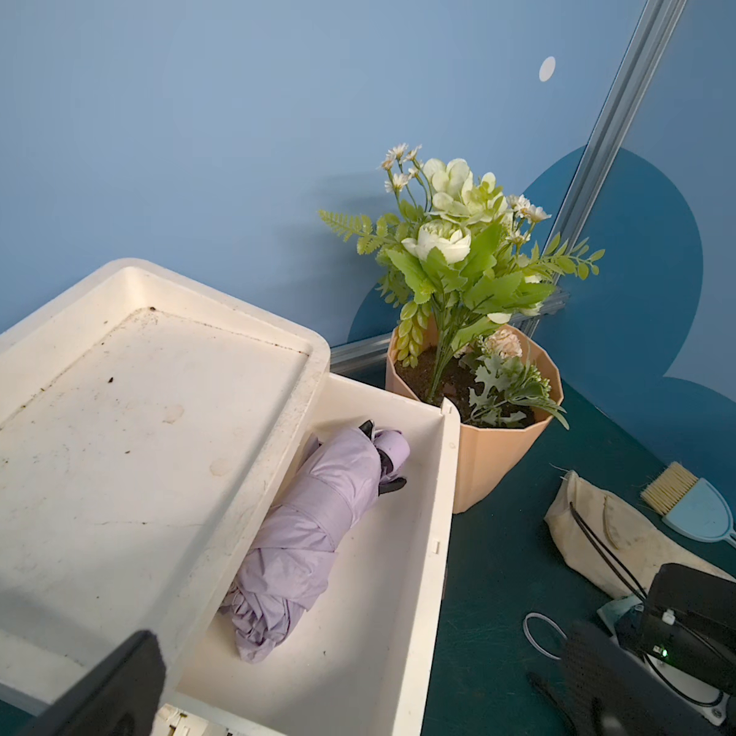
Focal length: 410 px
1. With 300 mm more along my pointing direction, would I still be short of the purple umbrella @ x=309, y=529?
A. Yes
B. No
B
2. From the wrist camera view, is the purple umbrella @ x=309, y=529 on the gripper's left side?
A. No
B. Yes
B
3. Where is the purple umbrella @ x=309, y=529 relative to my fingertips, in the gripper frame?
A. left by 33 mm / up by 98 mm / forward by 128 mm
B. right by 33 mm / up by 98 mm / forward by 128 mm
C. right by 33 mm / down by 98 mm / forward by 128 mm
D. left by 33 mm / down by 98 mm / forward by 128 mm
D
